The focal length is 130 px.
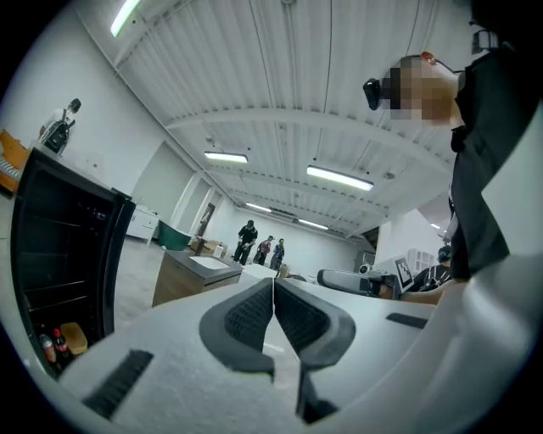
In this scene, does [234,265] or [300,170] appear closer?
[234,265]

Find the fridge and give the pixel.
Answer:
(59, 253)

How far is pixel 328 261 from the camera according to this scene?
4405 mm

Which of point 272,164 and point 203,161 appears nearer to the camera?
point 272,164

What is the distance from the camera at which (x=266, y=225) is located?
15.956 ft

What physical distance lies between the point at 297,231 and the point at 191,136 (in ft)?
14.776

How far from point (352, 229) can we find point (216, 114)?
5.094 m

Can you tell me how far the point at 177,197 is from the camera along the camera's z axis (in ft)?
11.410

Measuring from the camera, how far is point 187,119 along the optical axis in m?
1.953

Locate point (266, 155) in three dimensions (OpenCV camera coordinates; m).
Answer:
(-0.098, -1.334, 2.642)

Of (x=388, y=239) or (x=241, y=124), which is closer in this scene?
(x=241, y=124)

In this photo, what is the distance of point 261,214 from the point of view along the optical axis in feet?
16.273

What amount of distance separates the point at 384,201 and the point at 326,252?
8.911ft

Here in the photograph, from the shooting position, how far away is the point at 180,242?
321.5cm

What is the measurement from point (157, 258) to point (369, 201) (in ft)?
16.410

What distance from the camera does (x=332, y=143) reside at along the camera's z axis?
1770 millimetres

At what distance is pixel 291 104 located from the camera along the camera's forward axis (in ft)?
4.576

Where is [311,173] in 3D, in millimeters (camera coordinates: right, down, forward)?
(719, -771, 2163)
